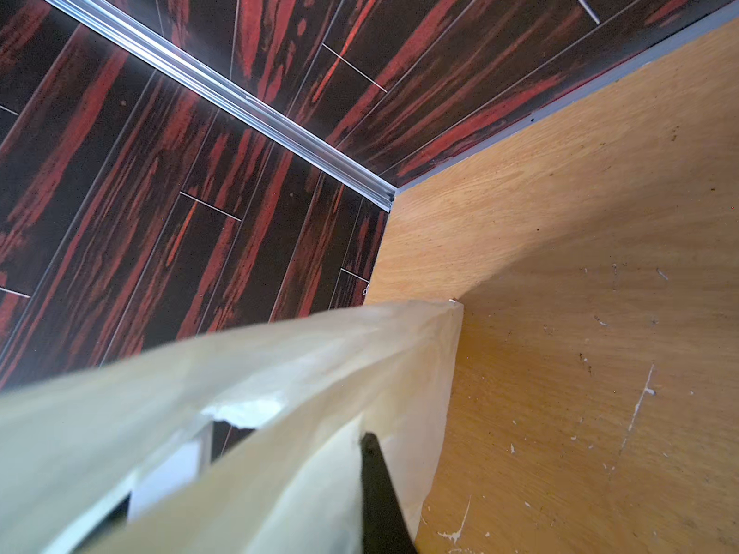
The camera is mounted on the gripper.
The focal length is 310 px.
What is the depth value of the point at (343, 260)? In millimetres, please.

roughly 698 millimetres

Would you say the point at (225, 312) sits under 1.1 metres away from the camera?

yes

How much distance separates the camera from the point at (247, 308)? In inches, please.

roughly 23 inches

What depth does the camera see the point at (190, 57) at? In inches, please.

roughly 21 inches

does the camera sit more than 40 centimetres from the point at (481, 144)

yes

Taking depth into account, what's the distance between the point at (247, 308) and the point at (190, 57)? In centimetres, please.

roughly 43 centimetres

